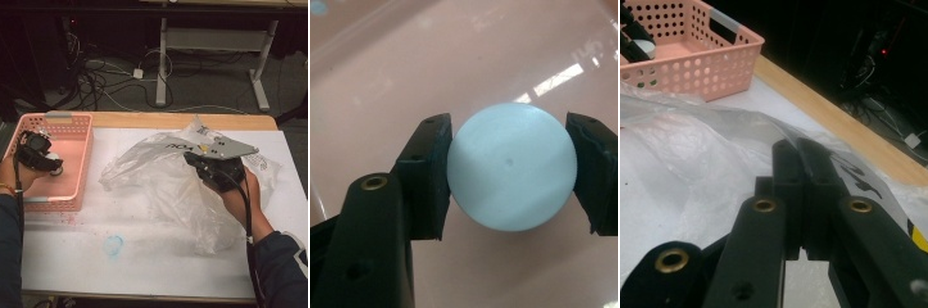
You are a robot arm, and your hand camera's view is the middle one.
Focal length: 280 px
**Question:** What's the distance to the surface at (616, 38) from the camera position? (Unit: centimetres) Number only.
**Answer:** 13.7

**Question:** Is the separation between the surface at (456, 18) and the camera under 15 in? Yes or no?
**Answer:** yes

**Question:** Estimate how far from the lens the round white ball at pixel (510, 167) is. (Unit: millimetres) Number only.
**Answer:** 80

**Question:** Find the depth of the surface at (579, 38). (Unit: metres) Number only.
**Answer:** 0.143

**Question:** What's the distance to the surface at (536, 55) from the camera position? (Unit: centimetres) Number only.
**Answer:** 14.7

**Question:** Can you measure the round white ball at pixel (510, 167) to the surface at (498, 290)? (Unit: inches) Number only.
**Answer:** 3.1

